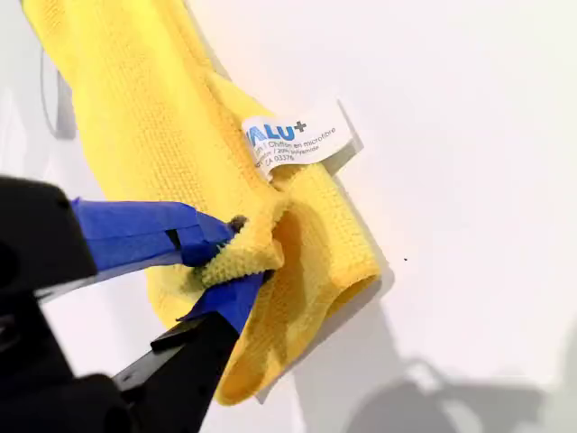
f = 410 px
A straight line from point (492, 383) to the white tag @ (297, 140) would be 9.1 centimetres long.
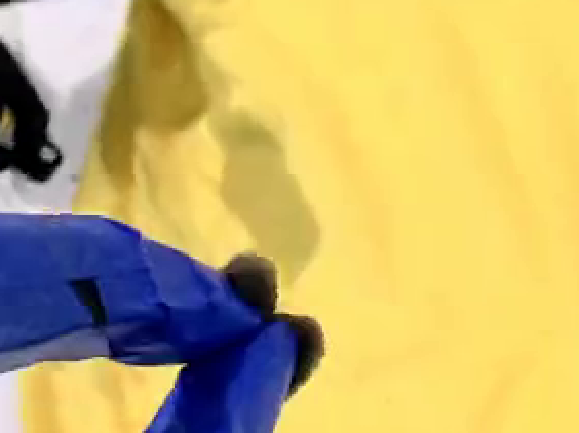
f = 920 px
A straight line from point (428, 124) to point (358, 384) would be 9.2 centimetres long.
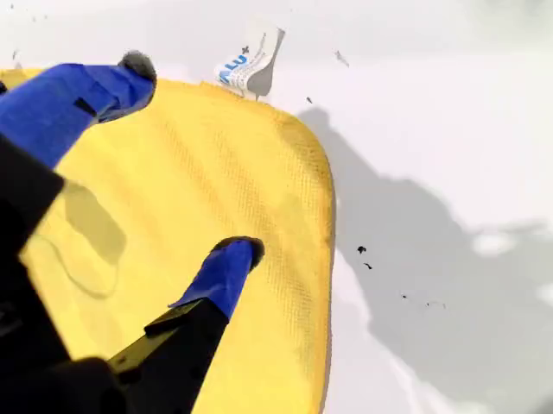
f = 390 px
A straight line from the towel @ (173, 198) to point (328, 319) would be 11.0 centimetres long.
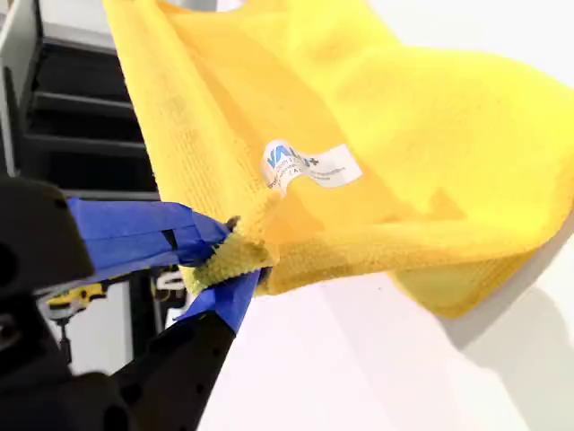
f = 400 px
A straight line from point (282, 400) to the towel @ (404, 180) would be 22.2 centimetres long.
